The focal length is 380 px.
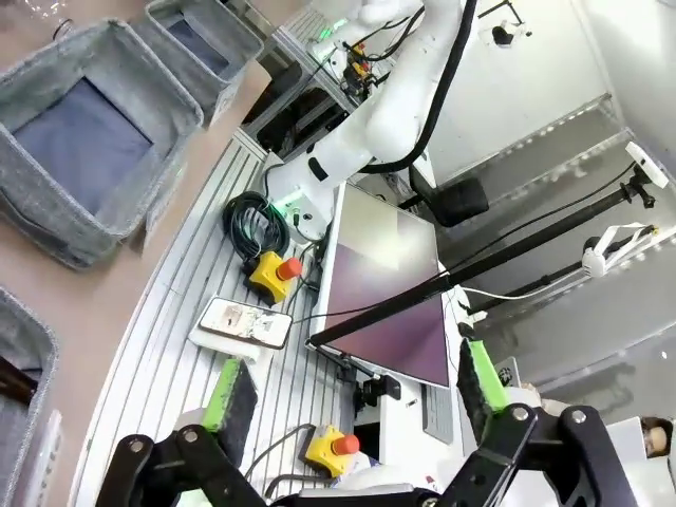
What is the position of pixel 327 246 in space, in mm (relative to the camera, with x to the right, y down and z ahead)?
(-26, -32, 977)

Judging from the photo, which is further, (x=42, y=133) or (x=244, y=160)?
(x=244, y=160)

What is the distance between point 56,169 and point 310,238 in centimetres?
63.6

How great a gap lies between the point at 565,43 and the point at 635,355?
2.58m

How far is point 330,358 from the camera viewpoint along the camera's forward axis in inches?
30.23

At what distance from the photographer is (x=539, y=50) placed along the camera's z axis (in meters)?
2.62

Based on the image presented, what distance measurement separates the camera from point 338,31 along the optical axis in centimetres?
162.5

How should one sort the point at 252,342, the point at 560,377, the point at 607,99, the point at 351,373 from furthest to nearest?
the point at 607,99
the point at 560,377
the point at 351,373
the point at 252,342

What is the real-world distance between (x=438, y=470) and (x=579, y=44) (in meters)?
3.47

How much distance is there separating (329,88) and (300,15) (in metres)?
0.59

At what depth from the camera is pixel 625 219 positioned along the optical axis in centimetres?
243.4

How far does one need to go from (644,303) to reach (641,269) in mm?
269

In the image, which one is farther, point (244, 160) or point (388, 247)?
point (388, 247)

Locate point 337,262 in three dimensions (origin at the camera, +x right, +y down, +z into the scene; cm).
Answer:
(-0.1, 0.8, 94.3)

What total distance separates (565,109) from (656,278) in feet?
6.18

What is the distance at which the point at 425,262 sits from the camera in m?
1.18

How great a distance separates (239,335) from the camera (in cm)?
60.6

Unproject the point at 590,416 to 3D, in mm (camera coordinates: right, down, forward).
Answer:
(71, 44, 85)

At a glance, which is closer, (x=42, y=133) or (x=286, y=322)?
(x=42, y=133)

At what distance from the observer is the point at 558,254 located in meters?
2.78

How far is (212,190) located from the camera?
785 millimetres

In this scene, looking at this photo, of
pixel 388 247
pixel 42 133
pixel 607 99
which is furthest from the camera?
pixel 607 99

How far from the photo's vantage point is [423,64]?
65.8cm
